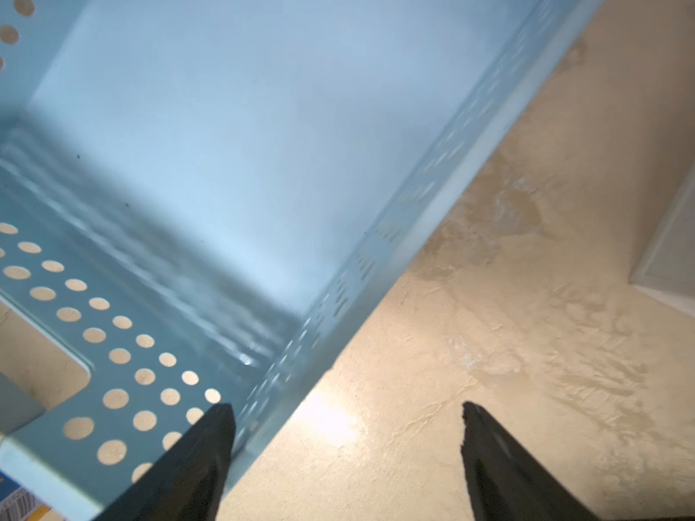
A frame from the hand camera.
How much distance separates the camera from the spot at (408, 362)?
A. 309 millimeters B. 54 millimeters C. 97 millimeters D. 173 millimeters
D.
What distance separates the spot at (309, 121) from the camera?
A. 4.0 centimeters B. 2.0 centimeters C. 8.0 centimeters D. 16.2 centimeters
D.
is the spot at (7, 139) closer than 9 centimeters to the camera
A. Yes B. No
B.
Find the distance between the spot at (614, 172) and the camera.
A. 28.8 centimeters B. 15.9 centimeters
B.
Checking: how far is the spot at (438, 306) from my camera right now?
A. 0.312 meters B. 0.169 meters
B.
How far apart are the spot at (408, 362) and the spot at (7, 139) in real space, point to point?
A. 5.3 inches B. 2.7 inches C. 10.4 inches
C.
